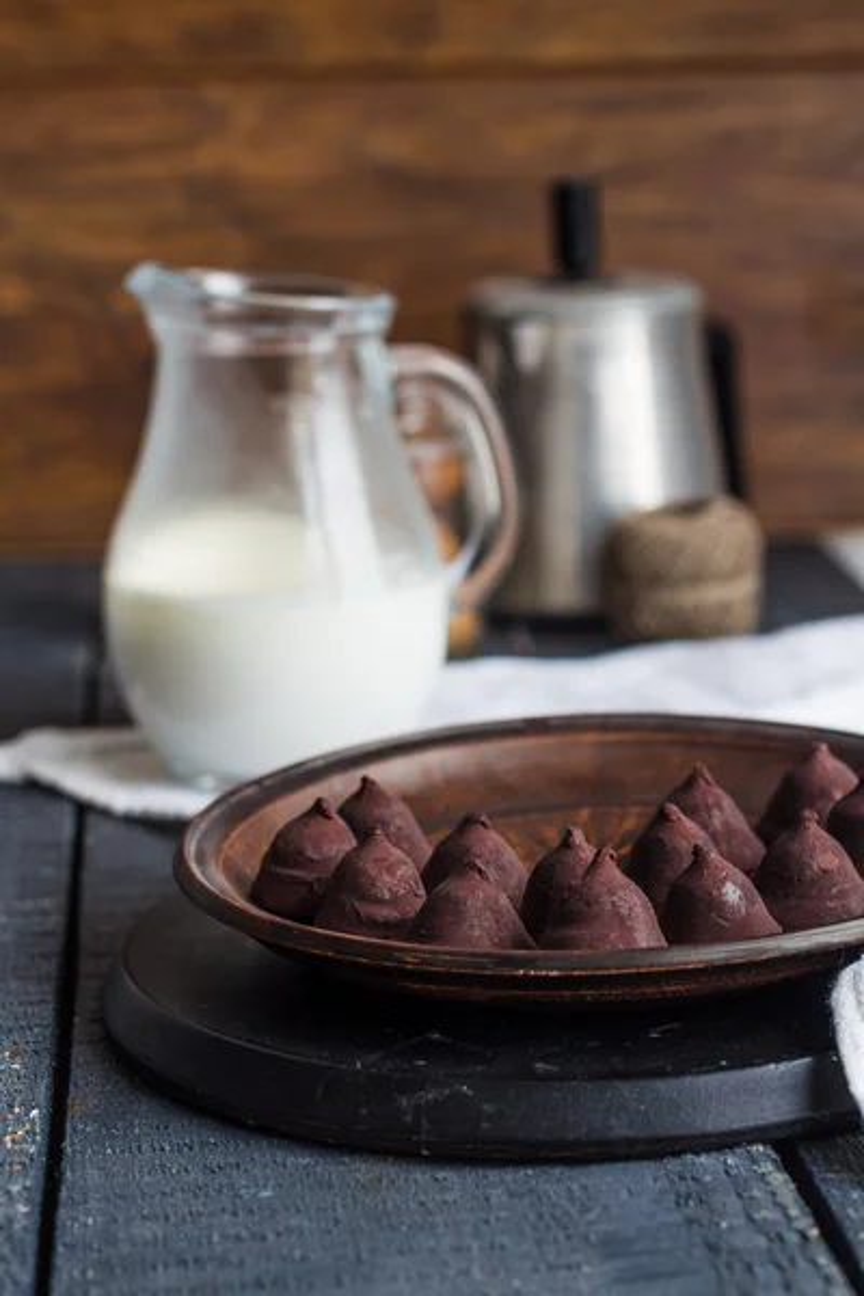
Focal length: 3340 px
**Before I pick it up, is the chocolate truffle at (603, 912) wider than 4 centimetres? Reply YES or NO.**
NO

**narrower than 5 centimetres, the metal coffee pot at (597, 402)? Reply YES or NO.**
NO

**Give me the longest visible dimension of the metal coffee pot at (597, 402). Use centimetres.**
19.6 centimetres

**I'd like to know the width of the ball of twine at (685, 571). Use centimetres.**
7.2 centimetres

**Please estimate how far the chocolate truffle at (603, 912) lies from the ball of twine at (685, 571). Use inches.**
22.6 inches

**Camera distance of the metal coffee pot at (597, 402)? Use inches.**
60.9 inches

